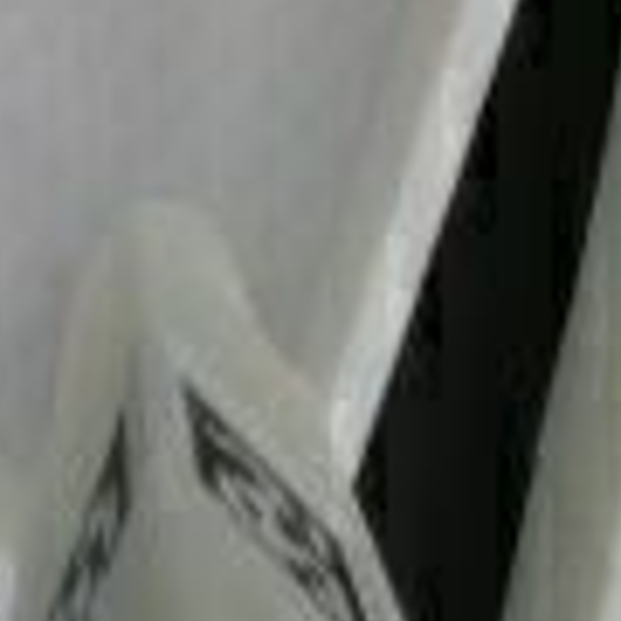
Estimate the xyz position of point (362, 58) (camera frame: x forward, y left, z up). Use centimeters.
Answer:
(18.4, -0.8, 2.3)

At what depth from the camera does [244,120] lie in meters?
0.182

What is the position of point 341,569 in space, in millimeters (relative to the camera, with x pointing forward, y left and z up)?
(111, -3, -15)

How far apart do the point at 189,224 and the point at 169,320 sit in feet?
0.166

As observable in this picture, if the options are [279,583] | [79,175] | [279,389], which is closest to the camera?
[279,583]

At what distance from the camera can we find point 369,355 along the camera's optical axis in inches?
6.36

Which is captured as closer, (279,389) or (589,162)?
(279,389)

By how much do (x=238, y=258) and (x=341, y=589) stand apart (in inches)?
3.25

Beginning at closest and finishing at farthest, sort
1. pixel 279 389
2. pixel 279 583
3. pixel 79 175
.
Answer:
pixel 279 583
pixel 279 389
pixel 79 175

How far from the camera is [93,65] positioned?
0.581 feet

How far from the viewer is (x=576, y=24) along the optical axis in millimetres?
190

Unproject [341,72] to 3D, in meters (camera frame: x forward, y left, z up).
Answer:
(0.184, -0.005, 0.022)

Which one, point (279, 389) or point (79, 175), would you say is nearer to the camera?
point (279, 389)

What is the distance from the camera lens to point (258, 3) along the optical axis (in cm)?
18.0

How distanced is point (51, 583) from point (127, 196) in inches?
2.70

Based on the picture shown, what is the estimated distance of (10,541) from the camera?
0.534ft

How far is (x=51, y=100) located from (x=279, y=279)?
4.2cm

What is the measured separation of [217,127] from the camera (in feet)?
0.597

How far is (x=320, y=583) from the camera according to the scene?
10.1cm

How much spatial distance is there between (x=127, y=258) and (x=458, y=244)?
0.221 ft

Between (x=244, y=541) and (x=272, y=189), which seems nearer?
(x=244, y=541)

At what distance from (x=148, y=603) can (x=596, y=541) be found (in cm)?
11.2

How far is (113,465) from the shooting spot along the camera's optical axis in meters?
0.106
